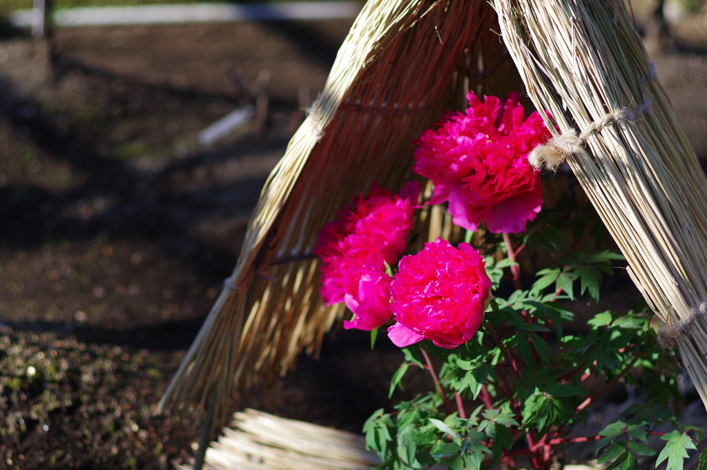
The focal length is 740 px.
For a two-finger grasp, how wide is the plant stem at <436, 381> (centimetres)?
I'd say 0.6 centimetres.

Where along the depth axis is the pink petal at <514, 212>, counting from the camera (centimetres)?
Roughly 79.8 centimetres.

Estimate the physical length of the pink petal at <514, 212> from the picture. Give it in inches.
My estimate is 3.6 inches.

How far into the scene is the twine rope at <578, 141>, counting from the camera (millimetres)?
The depth is 756 millimetres.

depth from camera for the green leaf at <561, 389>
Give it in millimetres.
Its depth is about 792 millimetres.

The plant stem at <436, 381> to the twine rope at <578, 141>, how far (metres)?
Close to 0.337 metres.

